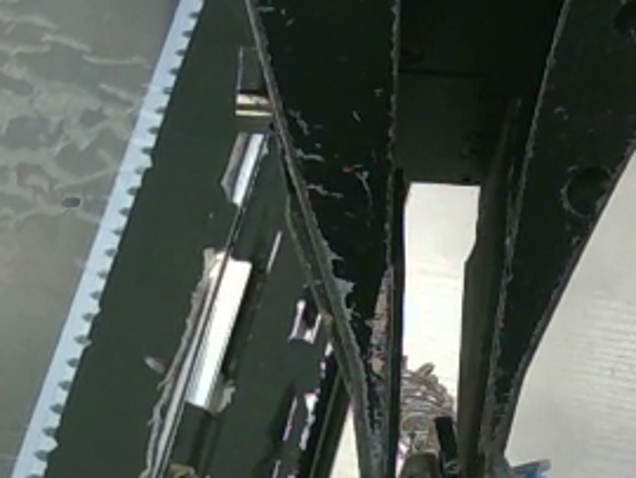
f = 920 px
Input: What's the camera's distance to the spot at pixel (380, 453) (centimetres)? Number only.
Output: 17.3
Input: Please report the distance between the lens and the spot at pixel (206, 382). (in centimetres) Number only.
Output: 41.7
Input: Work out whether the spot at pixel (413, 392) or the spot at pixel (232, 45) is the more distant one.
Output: spot at pixel (232, 45)
